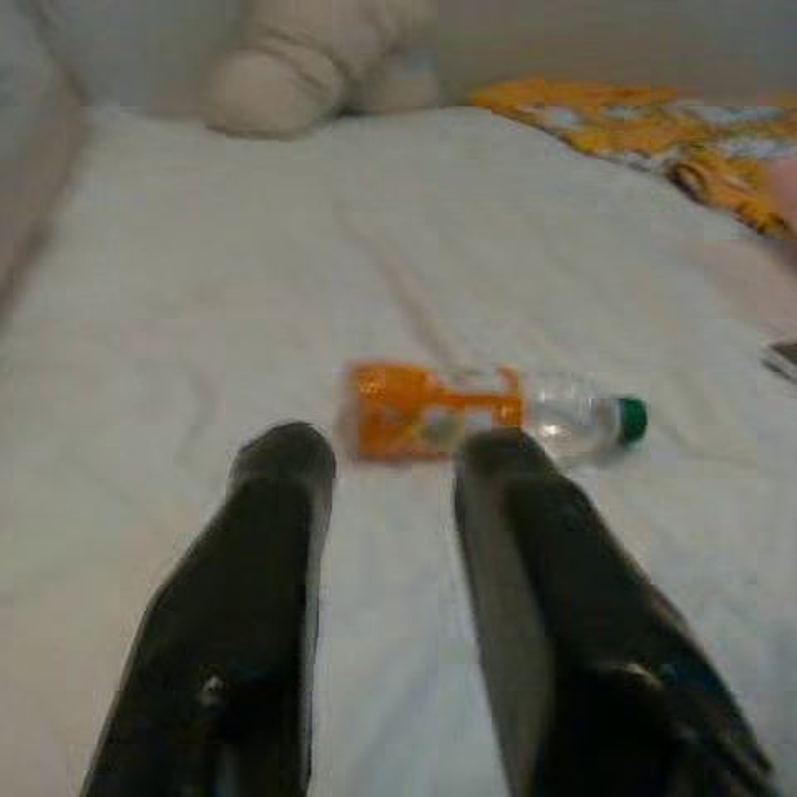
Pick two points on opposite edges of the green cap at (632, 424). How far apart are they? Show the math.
Physical size ≈ 2.8 cm
Endpoints: (632, 397), (632, 442)
Apparent size = 442 − 397 = 45 px
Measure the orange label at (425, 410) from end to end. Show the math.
Physical size ≈ 9.7 cm
Endpoints: (356, 410), (522, 410)
Apparent size = 522 − 356 = 166 px
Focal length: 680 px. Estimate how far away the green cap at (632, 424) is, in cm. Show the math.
Depth = focal length × physical size / apparent size = 680 × 2.8 / 45 = 42.3 cm
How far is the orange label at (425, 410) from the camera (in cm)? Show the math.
Depth = focal length × physical size / apparent size = 680 × 9.7 / 166 = 39.7 cm
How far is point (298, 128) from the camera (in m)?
1.04
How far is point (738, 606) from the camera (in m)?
0.34
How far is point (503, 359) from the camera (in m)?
0.52
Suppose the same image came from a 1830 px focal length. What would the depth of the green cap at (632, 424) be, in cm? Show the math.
Depth = focal length × physical size / apparent size = 1830 × 2.8 / 45 = 113.9 cm
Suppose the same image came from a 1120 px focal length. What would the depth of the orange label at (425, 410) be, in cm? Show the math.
Depth = focal length × physical size / apparent size = 1120 × 9.7 / 166 = 65.4 cm
